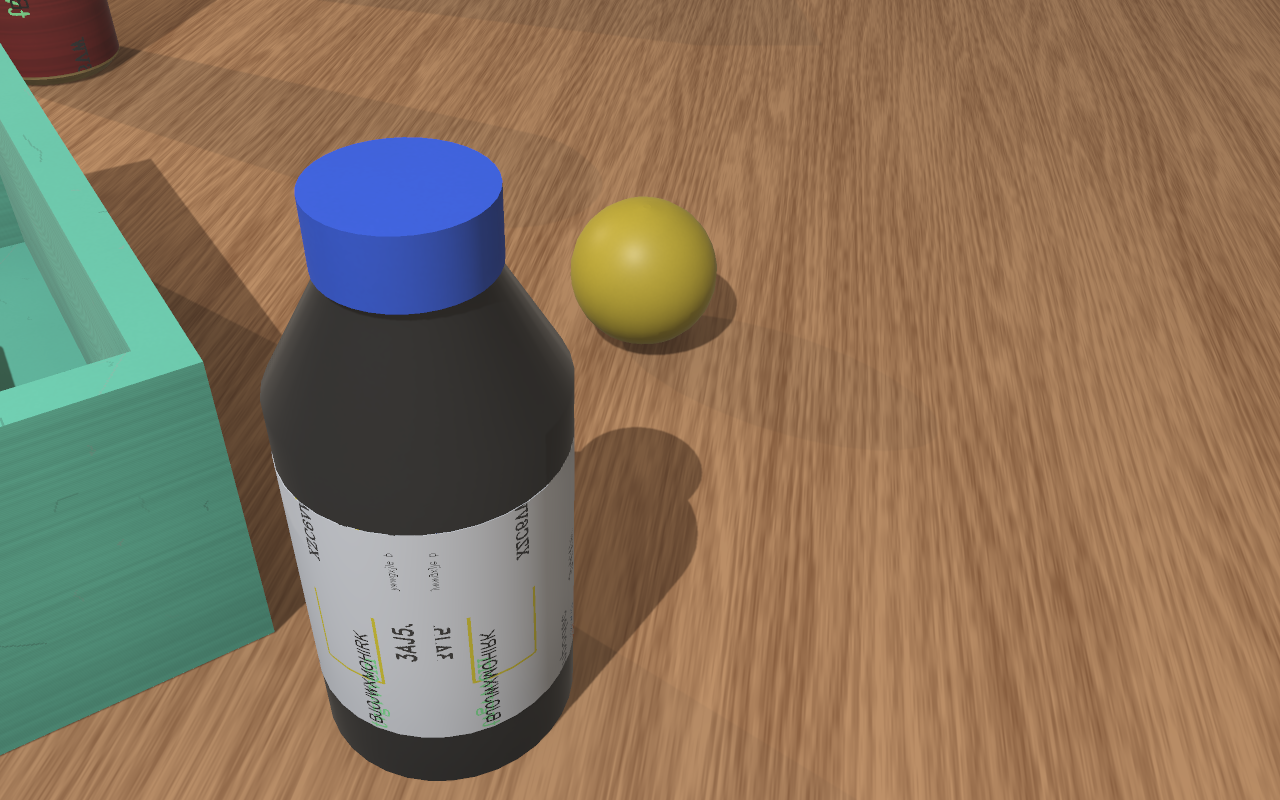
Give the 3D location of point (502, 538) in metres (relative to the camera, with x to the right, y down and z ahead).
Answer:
(-0.022, 0.023, 0.179)

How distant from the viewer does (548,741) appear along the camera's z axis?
22.4 cm

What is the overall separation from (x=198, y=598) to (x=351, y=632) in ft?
0.168

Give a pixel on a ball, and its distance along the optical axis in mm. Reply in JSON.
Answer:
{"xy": [643, 270], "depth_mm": 301}

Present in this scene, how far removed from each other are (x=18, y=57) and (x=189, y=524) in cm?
32.0

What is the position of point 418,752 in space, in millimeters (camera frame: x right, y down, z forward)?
(-42, 67, 210)

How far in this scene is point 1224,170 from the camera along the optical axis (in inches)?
17.15

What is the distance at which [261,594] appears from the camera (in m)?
0.234

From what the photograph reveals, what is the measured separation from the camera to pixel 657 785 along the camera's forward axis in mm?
218

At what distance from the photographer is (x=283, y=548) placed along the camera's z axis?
26.2cm

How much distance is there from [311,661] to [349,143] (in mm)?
245

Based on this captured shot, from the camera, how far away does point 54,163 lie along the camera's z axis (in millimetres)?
247

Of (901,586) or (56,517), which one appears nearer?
(56,517)

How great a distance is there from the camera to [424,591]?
18.1cm

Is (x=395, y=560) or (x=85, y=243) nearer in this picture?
(x=395, y=560)

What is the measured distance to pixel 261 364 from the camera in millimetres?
315

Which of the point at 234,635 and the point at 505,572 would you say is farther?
the point at 234,635

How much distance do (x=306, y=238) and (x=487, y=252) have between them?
0.085 ft
